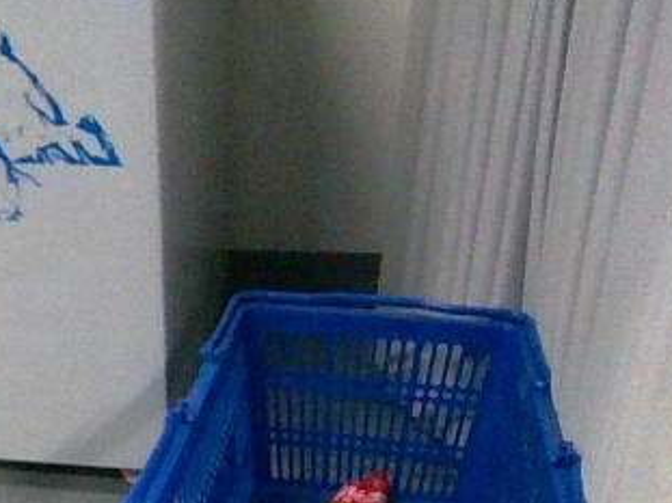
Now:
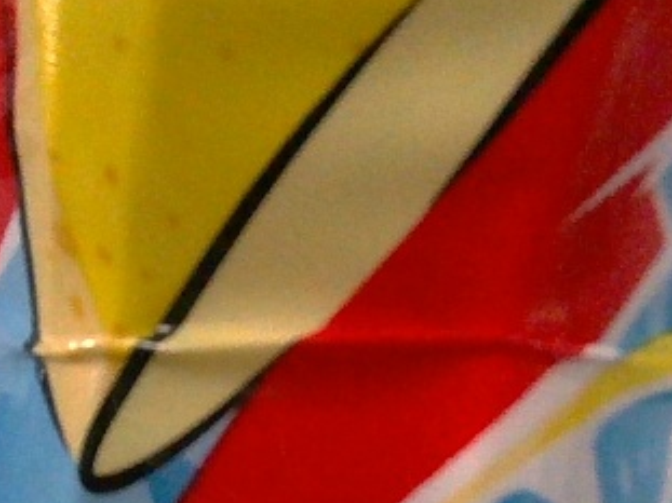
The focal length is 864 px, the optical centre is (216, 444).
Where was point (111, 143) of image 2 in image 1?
out of view
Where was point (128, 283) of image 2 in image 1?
out of view
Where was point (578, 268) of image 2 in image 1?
out of view
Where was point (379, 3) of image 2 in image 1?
out of view
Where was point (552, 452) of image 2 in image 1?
out of view
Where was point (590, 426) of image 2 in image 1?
out of view
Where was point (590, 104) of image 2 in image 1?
out of view
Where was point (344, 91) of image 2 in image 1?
out of view
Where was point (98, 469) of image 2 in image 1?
out of view
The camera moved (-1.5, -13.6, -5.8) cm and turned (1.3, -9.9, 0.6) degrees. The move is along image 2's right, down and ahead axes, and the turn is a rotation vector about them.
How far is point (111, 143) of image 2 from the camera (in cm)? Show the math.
Same point in image 1: out of view, so can't triangulate
Depth by eye ≈ 5.9 cm
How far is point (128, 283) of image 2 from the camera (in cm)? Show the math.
Same point in image 1: out of view, so can't triangulate
Depth by eye ≈ 6.0 cm
